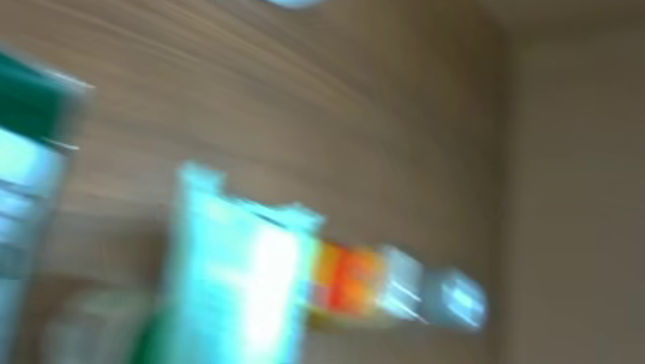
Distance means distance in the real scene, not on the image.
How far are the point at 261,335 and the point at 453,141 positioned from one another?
1.862 ft

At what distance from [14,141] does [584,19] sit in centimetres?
86.4

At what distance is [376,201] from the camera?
57.5cm

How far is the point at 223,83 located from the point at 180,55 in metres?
0.041

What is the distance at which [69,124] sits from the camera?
0.948 feet

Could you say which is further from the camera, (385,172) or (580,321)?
(580,321)

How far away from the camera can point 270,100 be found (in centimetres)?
43.6

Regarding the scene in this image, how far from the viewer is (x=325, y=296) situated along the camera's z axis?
1.220ft

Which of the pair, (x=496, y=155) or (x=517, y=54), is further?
(x=517, y=54)

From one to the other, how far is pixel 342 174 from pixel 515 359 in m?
0.549

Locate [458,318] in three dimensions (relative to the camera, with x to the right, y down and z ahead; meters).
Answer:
(0.078, 0.079, 0.326)

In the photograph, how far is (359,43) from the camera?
21.85 inches

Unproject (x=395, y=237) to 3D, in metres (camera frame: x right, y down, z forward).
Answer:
(0.077, 0.061, 0.612)

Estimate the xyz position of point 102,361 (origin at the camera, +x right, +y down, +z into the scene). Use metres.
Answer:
(-0.103, 0.084, 0.248)

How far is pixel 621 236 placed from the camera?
0.855 metres

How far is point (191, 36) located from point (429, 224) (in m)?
0.413

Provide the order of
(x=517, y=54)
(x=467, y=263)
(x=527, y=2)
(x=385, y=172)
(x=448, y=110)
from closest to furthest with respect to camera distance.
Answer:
1. (x=385, y=172)
2. (x=448, y=110)
3. (x=467, y=263)
4. (x=527, y=2)
5. (x=517, y=54)

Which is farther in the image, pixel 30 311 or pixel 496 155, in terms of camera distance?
pixel 496 155

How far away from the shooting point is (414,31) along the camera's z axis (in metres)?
0.658

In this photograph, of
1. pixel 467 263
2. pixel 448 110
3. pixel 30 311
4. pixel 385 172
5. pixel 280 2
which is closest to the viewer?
pixel 30 311

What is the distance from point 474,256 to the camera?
814 mm

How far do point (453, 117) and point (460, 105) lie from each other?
0.034 meters

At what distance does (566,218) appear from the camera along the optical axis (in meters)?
0.898
